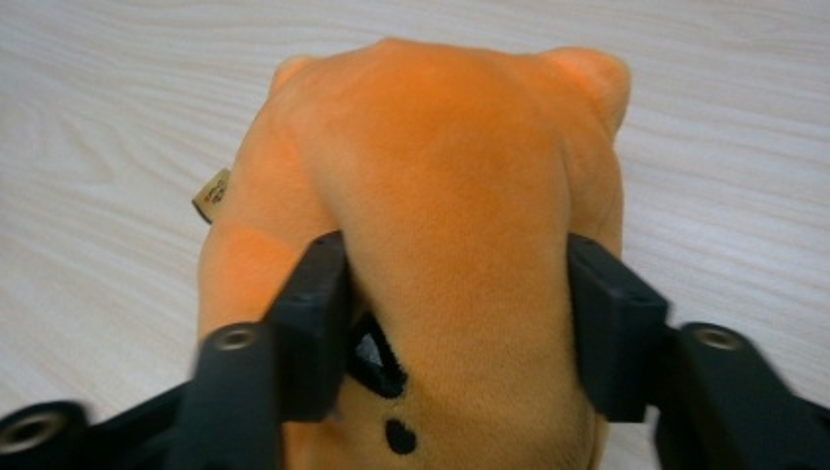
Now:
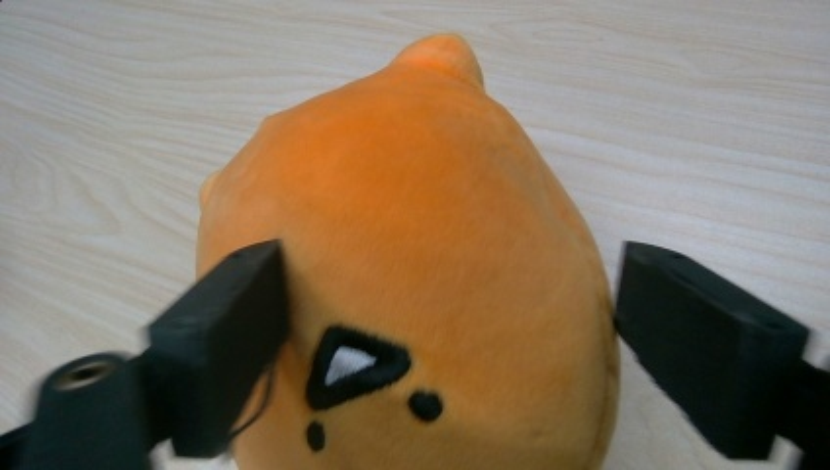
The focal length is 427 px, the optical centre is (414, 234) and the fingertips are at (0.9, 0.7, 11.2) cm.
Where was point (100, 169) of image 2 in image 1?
[93, 116]
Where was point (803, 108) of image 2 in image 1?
out of view
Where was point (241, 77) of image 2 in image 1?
[245, 26]
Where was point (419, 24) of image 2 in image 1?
out of view
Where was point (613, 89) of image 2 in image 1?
[639, 50]
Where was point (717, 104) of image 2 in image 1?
[749, 68]
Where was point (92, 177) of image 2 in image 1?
[84, 124]
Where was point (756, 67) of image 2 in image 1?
[793, 31]
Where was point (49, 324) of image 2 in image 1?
[35, 272]
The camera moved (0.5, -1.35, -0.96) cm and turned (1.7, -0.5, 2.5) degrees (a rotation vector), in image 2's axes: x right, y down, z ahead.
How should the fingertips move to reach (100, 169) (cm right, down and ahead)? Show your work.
Same point in image 1: (93, 116)
Lens distortion: small
Without the rotation = (93, 116) rotated by (-1.7, 0.5, -2.5) degrees = (97, 144)
Parallax in y = 144 - 169 = -25 px
Pixels from centre = 144 - 234 = -90 px
Depth = (focal length * move down - pixels from centre * move ahead) / parallax = (427 * (-1.35) - (-90) * (-0.96)) / (-25) = (-576.45 - 86.4) / (-25) = -662.85 / (-25) = 26.5 cm
Right of the camera: about -19.7 cm
Down from the camera: about -4.1 cm
From the fingertips = (right, down, depth) - fingertips = (-19.7, -4.1, 26.5) - (0.9, 0.7, 11.2) = (-20.6, -4.8, 15.3) cm
Between the fingers? no
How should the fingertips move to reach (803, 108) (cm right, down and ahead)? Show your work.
Same point in image 1: out of view, so can't triangulate
Depth by eye: about 18.9 cm
Right of the camera: about 17.4 cm
Down from the camera: about -5.6 cm
From the fingertips = (right, down, depth) - fingertips = (17.4, -5.6, 18.9) - (0.9, 0.7, 11.2) = (16.5, -6.3, 7.7) cm
Between the fingers? no
